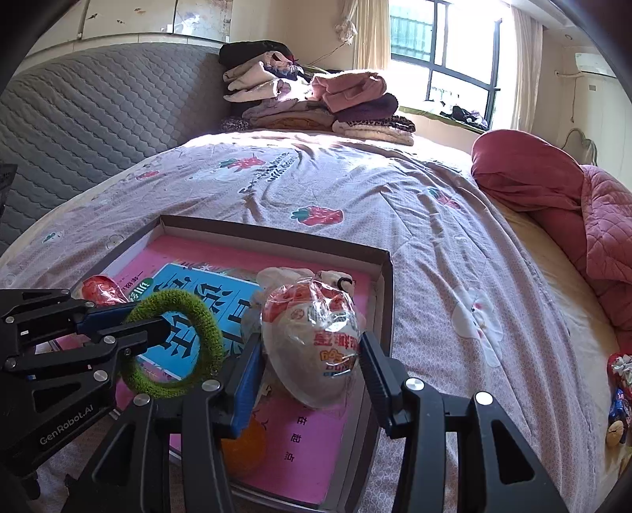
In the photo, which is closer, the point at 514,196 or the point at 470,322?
the point at 470,322

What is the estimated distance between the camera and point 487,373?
5.76 inches

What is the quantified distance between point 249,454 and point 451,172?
0.660 metres

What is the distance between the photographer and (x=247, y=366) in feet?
0.294

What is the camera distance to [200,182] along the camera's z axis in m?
0.422

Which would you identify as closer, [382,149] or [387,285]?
[387,285]

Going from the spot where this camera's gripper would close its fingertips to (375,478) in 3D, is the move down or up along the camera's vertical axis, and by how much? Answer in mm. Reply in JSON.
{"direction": "down", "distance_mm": 84}

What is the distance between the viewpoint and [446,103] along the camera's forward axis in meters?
1.940

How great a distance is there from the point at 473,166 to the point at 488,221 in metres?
0.366

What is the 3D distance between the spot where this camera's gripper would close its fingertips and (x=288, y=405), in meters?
0.049

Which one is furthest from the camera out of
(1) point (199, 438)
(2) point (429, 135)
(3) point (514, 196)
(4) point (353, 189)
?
(2) point (429, 135)

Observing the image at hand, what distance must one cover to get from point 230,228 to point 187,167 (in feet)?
1.274

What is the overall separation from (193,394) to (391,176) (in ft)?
1.719

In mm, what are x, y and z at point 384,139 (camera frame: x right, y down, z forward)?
(311, -603, 911)

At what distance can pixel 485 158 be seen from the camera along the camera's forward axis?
1.689 ft

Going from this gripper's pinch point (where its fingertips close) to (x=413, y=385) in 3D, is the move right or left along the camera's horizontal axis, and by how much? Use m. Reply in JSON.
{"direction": "right", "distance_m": 0.034}

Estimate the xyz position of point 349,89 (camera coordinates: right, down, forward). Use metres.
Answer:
(0.161, -0.833, 0.839)

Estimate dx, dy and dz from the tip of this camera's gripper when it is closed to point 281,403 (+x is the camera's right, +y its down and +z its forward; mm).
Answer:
(-22, 45, 10)

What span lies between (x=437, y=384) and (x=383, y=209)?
0.925 ft

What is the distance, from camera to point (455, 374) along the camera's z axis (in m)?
0.157

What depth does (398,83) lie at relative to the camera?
7.143ft

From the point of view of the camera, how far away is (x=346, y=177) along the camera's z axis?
1.493ft

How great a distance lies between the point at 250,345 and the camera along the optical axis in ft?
0.344

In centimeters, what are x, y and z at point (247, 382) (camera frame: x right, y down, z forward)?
(-2.5, 4.0, 8.3)

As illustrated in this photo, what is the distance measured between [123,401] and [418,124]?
112.49 inches

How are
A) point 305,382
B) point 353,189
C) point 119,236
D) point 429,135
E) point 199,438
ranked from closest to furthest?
point 199,438 → point 305,382 → point 119,236 → point 353,189 → point 429,135

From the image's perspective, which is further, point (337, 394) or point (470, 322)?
point (470, 322)
